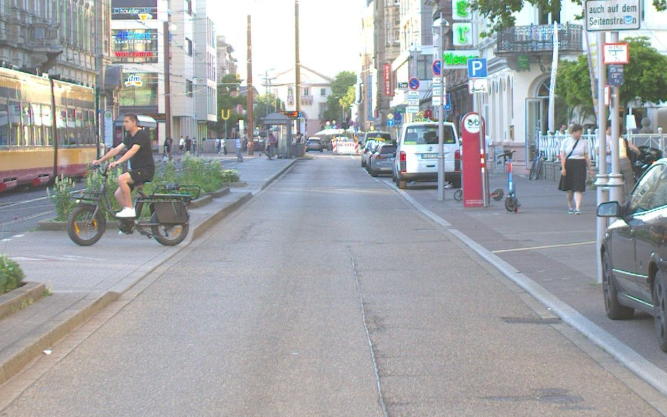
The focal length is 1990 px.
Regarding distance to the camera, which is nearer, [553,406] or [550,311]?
[553,406]

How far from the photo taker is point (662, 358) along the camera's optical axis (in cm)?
1409

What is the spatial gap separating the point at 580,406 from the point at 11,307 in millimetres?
5346

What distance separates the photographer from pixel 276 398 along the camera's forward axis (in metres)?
11.9

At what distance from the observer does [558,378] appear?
1297cm

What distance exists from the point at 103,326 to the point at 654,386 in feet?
17.2

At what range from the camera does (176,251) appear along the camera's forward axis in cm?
2686

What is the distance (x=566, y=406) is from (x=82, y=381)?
3.06 meters

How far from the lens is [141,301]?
1881 cm

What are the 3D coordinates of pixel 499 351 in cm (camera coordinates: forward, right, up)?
(1468, 122, -105)

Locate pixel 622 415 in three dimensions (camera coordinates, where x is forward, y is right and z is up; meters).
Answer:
(11.35, 1.65, -1.17)

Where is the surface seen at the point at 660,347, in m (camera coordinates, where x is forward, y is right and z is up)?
(14.80, 2.44, -1.02)

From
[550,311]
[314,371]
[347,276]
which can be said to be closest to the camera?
[314,371]

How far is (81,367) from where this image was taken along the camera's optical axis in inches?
525

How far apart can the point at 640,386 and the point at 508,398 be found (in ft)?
3.80

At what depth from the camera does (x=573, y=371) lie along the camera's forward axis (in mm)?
13441

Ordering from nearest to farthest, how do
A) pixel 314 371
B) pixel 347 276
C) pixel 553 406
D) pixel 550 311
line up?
pixel 553 406
pixel 314 371
pixel 550 311
pixel 347 276

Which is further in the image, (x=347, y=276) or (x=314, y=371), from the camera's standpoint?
(x=347, y=276)

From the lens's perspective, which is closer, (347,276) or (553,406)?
(553,406)

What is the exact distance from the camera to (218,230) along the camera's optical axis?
3162 centimetres

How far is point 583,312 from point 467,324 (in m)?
1.57

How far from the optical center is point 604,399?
39.5ft

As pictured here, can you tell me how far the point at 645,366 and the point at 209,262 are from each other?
11.7m
